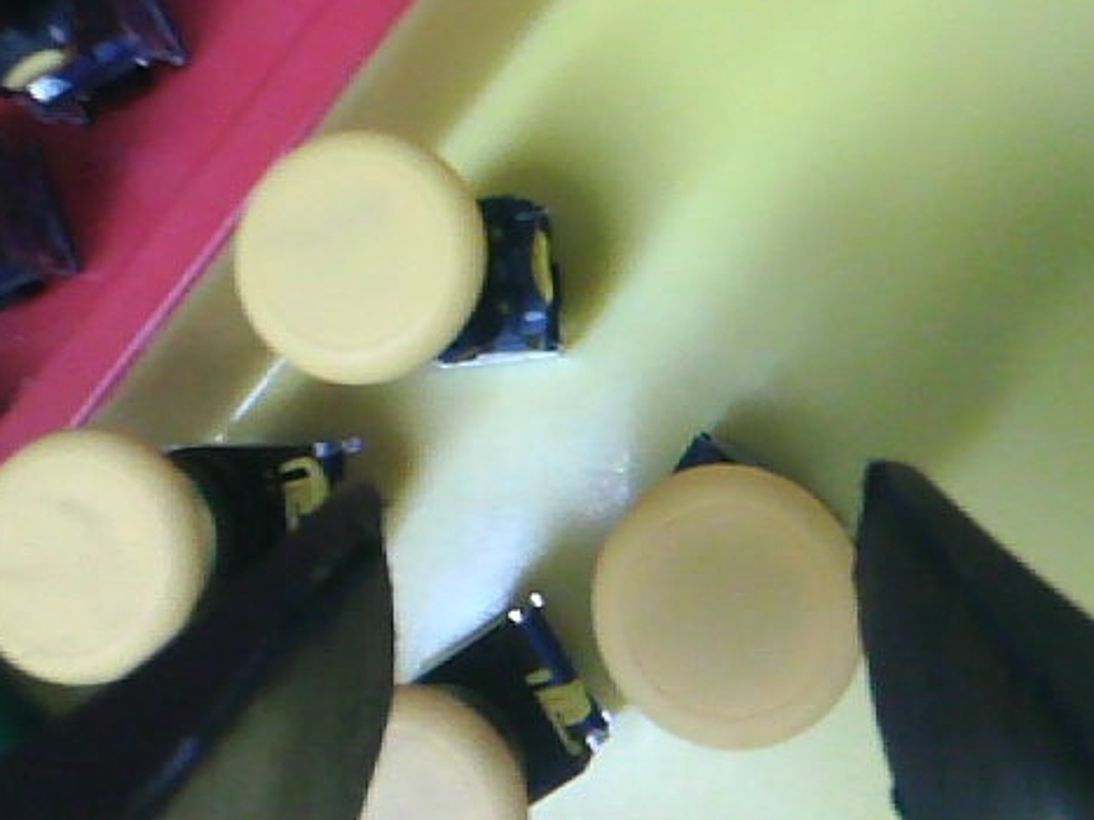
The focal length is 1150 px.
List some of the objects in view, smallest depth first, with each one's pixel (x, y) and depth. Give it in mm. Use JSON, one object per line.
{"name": "dark blue wrapped candy", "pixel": [516, 312], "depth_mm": 208}
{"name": "dark blue wrapped candy", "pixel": [514, 668], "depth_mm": 210}

